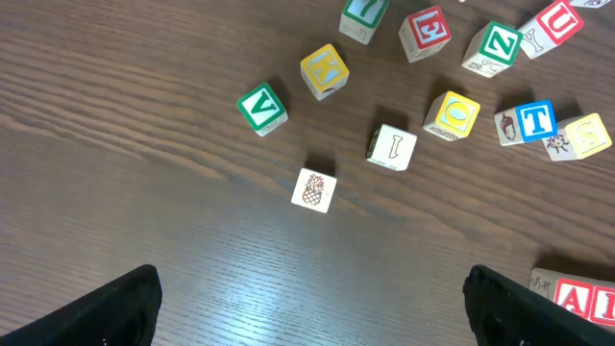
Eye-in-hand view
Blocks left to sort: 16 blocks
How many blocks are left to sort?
16 blocks

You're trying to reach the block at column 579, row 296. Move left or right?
right

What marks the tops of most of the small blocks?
single capital letters

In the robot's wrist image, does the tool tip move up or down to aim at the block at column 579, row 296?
down

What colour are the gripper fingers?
Black

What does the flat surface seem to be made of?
It seems to be made of dark wood.

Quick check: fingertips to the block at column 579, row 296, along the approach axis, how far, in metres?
0.111

